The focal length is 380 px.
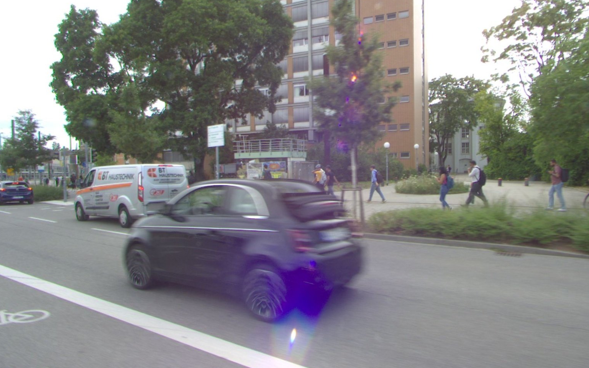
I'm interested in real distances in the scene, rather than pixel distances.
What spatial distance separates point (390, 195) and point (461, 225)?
37.5 feet

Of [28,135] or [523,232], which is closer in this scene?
[523,232]

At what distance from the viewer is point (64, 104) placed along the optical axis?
112ft

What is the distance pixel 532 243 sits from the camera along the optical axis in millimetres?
7629

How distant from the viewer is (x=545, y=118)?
15068 millimetres

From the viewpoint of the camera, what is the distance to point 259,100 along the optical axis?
3573 centimetres

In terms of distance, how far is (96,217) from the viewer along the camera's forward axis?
15.3 metres

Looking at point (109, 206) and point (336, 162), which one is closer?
point (109, 206)

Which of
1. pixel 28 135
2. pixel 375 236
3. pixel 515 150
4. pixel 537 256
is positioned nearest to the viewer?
pixel 375 236

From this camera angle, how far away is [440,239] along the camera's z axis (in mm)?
8735

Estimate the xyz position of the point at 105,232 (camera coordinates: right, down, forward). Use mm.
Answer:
(-5344, 1330, 11191)

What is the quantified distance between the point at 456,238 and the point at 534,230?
1.68m

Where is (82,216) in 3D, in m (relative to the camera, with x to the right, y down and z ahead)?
(-7.61, 1.13, 14.29)

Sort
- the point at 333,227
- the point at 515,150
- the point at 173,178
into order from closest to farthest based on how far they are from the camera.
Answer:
the point at 333,227 → the point at 173,178 → the point at 515,150

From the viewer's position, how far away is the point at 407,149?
49.2 m

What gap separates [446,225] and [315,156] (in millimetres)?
28393

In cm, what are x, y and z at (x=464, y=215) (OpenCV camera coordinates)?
(404, 73, 863)

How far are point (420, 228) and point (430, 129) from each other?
66179 mm

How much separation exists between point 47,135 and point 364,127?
3154cm

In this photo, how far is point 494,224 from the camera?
7999 millimetres

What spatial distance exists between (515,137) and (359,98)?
38699mm

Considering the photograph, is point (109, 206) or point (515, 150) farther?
point (515, 150)

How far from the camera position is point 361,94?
1017 centimetres
